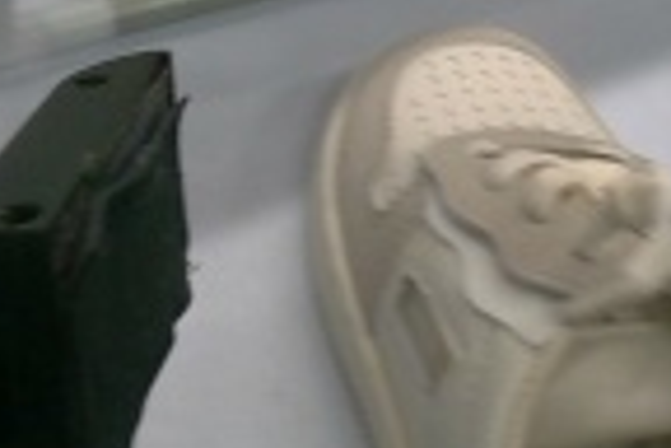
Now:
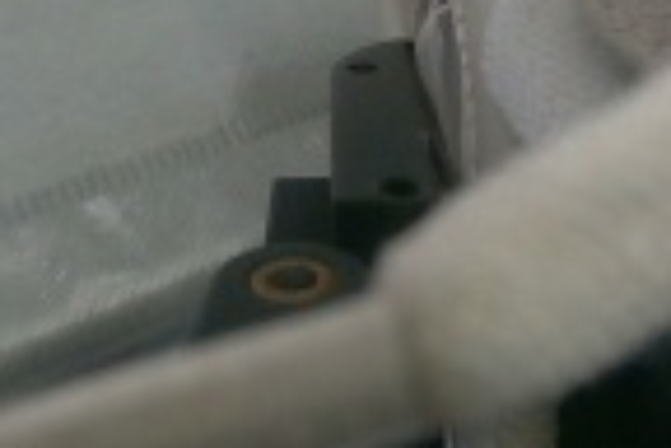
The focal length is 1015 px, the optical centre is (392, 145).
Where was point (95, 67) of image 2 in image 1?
out of view
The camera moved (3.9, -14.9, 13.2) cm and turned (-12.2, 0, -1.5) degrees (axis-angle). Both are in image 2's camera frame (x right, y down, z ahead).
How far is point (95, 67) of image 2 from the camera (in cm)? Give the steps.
Match in image 1: out of view, so can't triangulate
Depth by eye ≈ 16.8 cm
